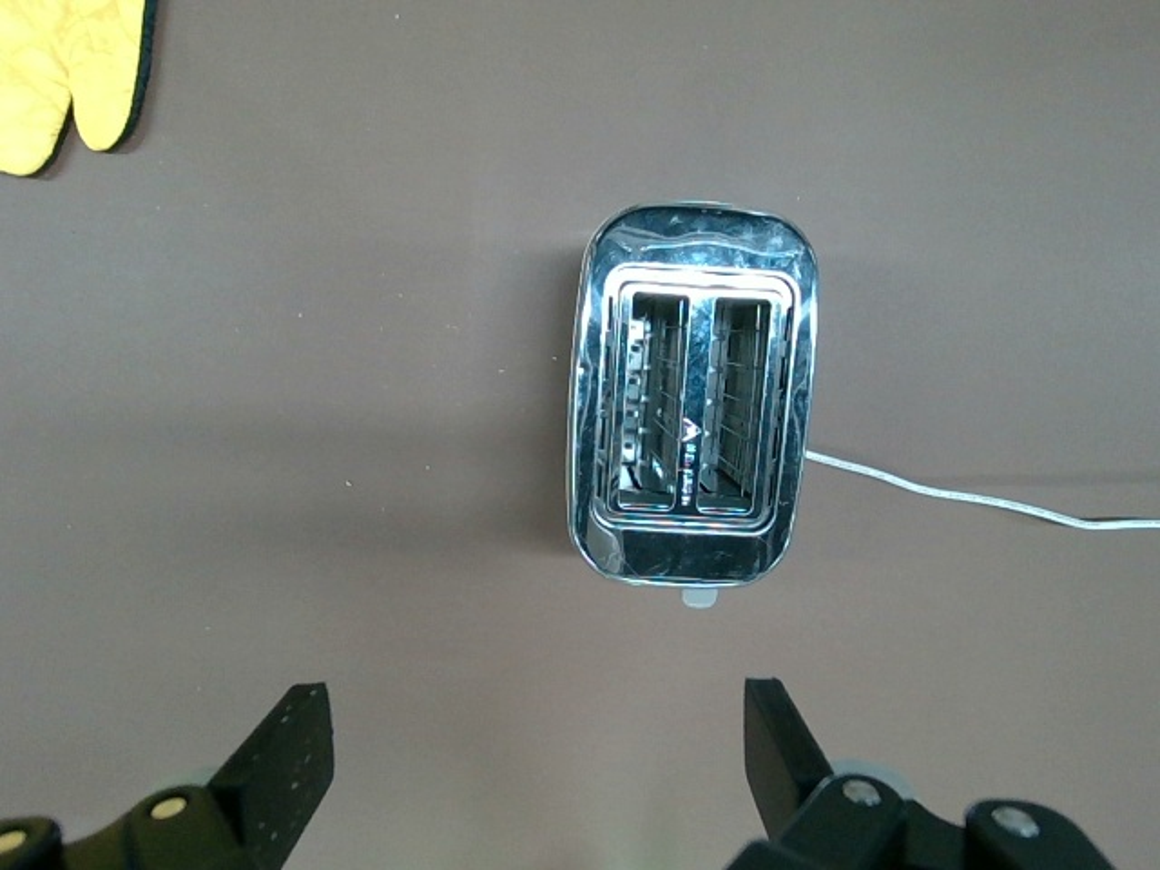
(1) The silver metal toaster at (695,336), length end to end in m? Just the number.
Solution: 0.244
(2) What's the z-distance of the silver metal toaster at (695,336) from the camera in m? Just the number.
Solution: 0.442
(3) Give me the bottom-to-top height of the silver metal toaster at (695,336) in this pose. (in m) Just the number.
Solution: 0.185
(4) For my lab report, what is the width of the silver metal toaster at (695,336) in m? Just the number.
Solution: 0.153
